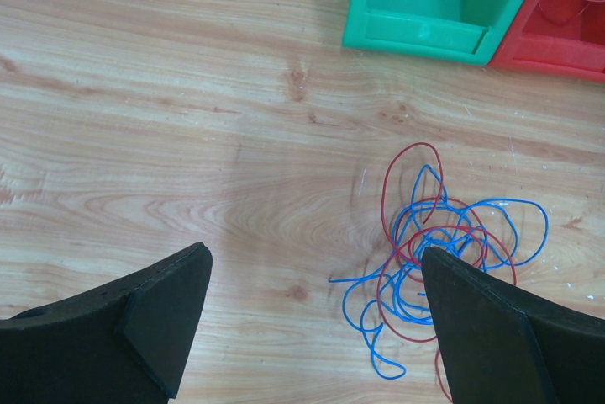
1. Splitting the image down the middle and listing items per half, on which half's list, right or left, does the green bin @ x=415, y=30 not appear?
A. right
B. left
B. left
2. Compared with the spot now at the image centre, does the green bin @ x=415, y=30 slip out of the picture earlier or later when the camera turns right?
A. earlier
B. later
B. later
